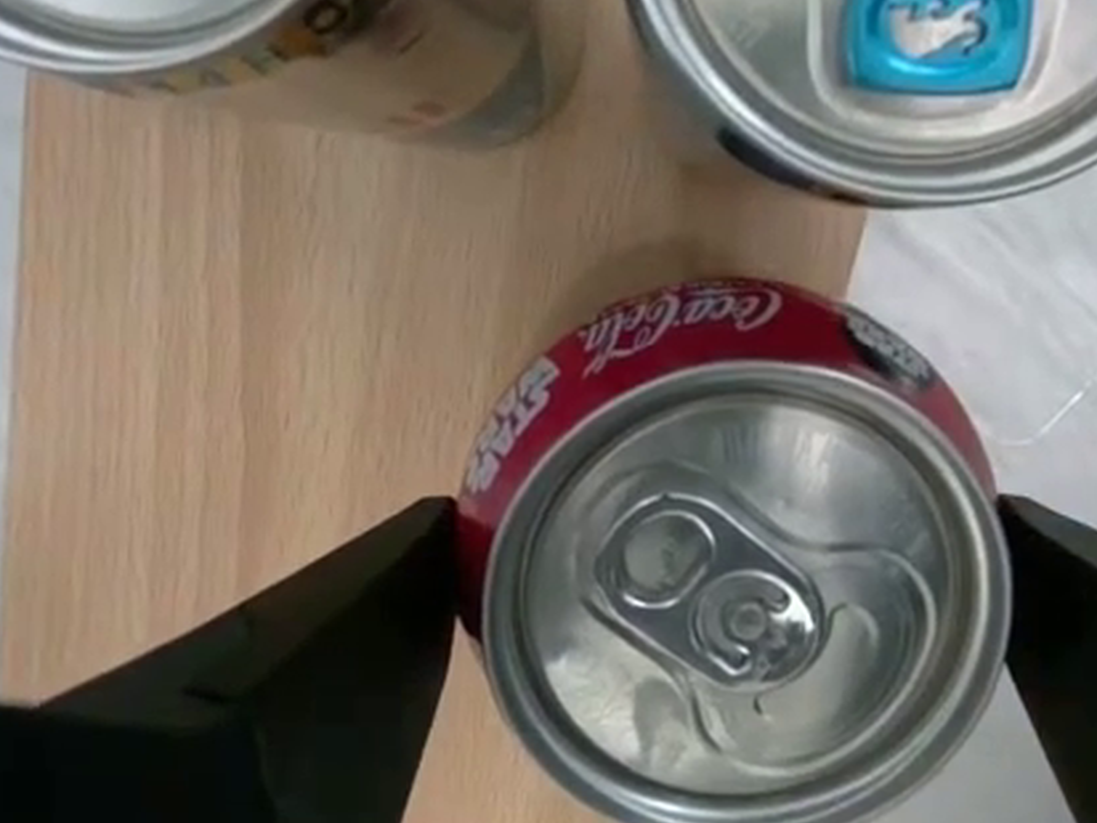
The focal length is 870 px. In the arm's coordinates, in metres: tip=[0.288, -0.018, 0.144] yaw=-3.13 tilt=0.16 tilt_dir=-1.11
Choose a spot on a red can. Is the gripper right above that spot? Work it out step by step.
Red can: at (723, 596)
Going straight down, the gripper lands at: (738, 544)
Offset right in the picture ~ -0.002 m
Offset up in the picture ~ 0.001 m
Picture right, in the arm's axes = (cos(yaw), sin(yaw)) = (cos(-3.13), sin(-3.13)) = (-1.000, -0.012)
Picture up, in the arm's axes = (-sin(yaw), cos(yaw)) = (0.012, -1.000)
Move = offset right * picture right + offset up * picture up = -0.002 * (-1.000, -0.012) + 0.001 * (0.012, -1.000) = (0.002, -0.001) m
Target = tip + move = (0.288, -0.018) + (0.002, -0.001) = (0.290, -0.019) m
Length of the move = sqrt(0.002**2 + (-0.001)**2) = 0.002 m
Lined up (within 0.02 m)? 0.002 < 0.02, so yes
